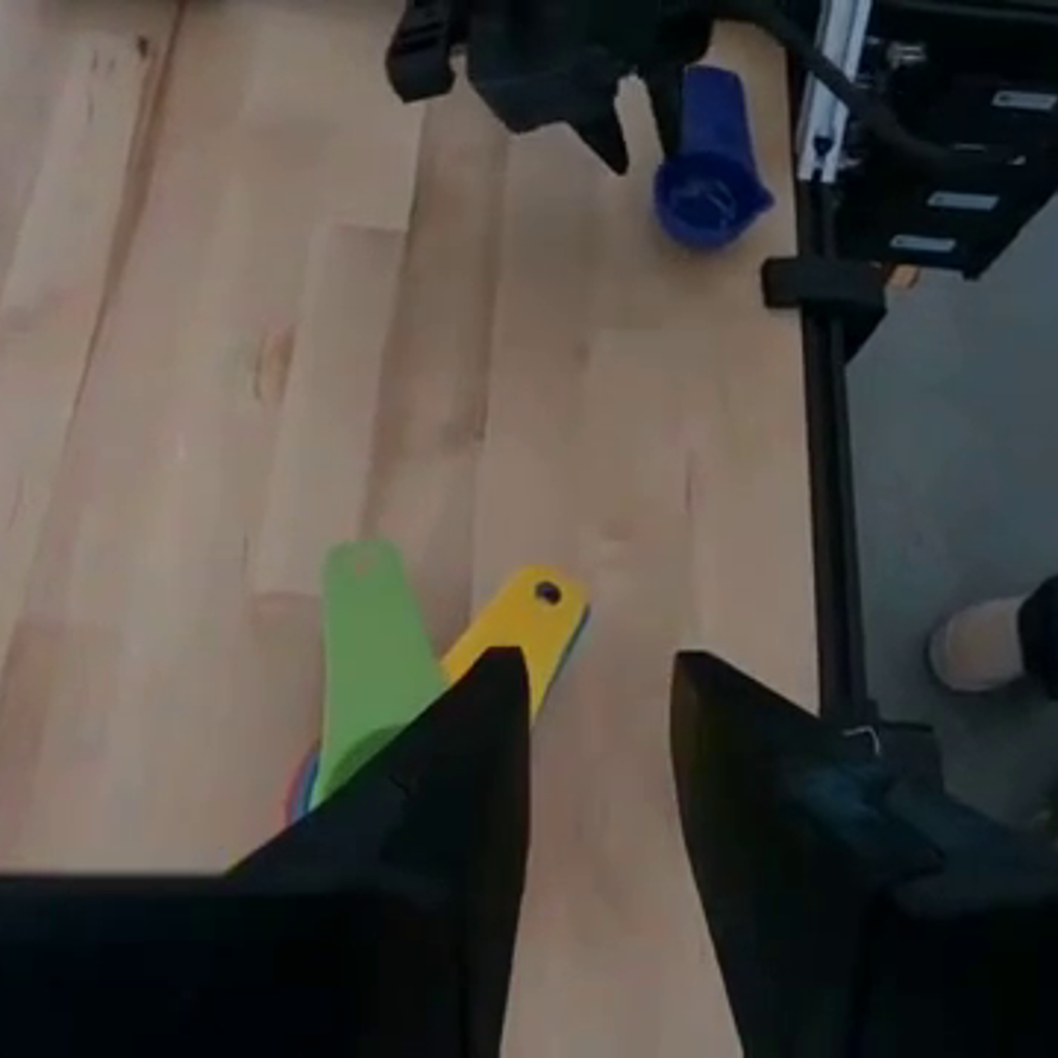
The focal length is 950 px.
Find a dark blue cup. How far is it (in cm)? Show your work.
Pixel: (712, 195)
Edges: (659, 169), (750, 145)
Apparent size = sqrt((750 - 659)**2 + (169 - 145)**2) = 94 px
Actual size ~ 4.9 cm
Depth = focal length * actual size / apparent size = 950 * 4.9 / 94 = 49.5 cm
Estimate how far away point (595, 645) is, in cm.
40.5
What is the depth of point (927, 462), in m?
1.342
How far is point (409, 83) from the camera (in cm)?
40.7
